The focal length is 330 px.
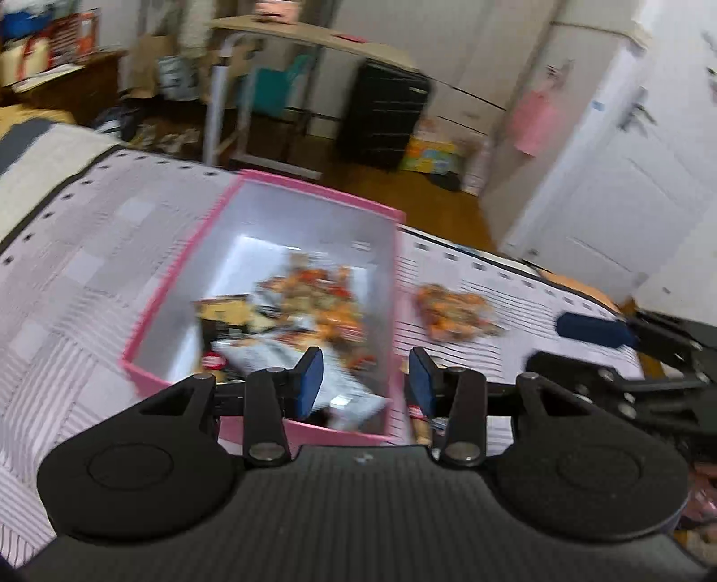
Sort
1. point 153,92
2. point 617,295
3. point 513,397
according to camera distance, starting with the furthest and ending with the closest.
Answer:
point 617,295, point 153,92, point 513,397

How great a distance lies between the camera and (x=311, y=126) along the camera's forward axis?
64.13 inches

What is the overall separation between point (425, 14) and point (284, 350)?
5.404 ft

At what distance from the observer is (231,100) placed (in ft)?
4.04

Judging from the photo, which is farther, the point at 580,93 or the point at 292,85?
the point at 292,85

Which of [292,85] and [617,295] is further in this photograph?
[617,295]

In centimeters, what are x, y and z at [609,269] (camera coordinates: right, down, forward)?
(130.4, -4.3, 142.0)

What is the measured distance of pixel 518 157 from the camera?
1405mm

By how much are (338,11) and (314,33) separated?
2.254ft

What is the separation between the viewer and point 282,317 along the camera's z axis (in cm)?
28.3

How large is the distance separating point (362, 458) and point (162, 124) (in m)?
1.73

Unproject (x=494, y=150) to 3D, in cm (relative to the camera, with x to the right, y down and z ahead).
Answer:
(72.1, -69.5, 163.9)

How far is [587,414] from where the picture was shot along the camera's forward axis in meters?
0.07

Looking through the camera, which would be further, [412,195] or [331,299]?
[412,195]

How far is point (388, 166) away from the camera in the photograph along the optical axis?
161.0cm

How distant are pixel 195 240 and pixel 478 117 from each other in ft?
5.72

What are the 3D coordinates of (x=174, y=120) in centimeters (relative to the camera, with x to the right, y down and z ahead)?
(-91.9, -77.4, 132.5)

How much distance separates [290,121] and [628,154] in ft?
4.92

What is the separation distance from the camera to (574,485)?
0.04 metres

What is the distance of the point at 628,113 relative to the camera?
2.911ft

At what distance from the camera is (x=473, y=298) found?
48.0 centimetres

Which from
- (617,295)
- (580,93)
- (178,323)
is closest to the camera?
(178,323)

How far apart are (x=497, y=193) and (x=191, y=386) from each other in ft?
5.62
